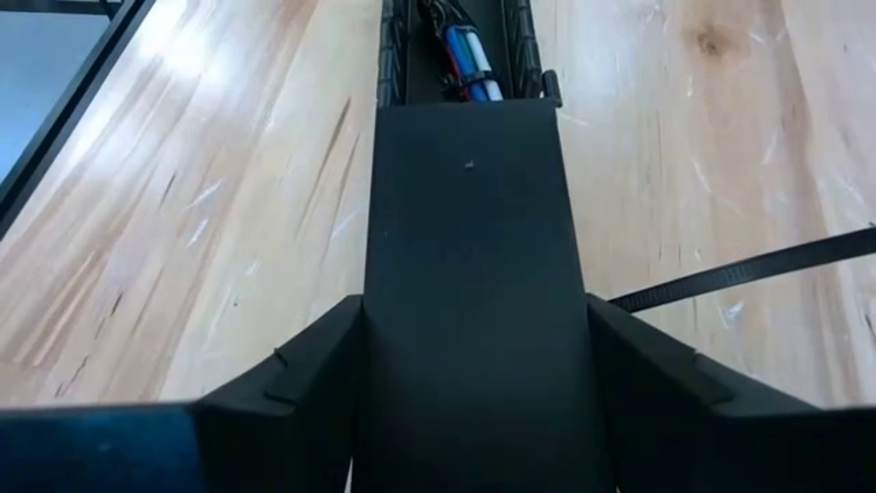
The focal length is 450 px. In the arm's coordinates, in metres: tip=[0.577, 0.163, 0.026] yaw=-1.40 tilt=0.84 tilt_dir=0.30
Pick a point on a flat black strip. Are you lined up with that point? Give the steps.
Flat black strip: pixel (466, 274)
Going straight down, the gripper lands at: (477, 322)
Offset right in the picture ≈ -0.002 m
Offset up in the picture ≈ 0.006 m
Picture right, in the arm's axes = (cos(yaw), sin(yaw)) = (cos(-1.40), sin(-1.40)) = (0.170, -0.985)
Picture up, in the arm's axes = (-sin(yaw), cos(yaw)) = (0.985, 0.170)
Move = offset right × picture right + offset up × picture up = -0.002 × (0.170, -0.985) + 0.006 × (0.985, 0.170) = (0.006, 0.003) m
New position = tip + move = (0.577, 0.163) + (0.006, 0.003) = (0.583, 0.166) m
Length of the move = √(0.006² + 0.003²) = 0.007 m
Lined up (within 0.02 m)? 0.007 < 0.02, so yes
